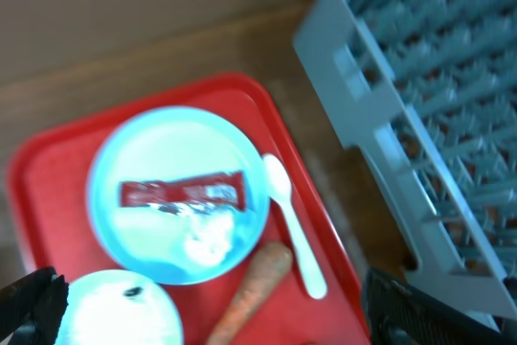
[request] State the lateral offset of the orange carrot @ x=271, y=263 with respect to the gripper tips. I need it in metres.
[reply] Right 0.056 m.
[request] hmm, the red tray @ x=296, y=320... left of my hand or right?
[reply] Right.
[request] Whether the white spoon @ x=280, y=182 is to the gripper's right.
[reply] Yep.
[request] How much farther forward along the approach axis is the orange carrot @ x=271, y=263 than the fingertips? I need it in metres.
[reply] 0.160 m.
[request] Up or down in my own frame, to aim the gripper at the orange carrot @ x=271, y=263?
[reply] Down.
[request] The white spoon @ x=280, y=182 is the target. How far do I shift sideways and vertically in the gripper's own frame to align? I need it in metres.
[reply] Right 0.073 m, down 0.087 m.
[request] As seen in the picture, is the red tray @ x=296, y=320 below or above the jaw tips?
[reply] Below.
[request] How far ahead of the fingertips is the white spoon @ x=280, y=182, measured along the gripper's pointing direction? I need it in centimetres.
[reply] 23.2 cm.
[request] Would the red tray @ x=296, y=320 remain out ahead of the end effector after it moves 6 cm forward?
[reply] Yep.
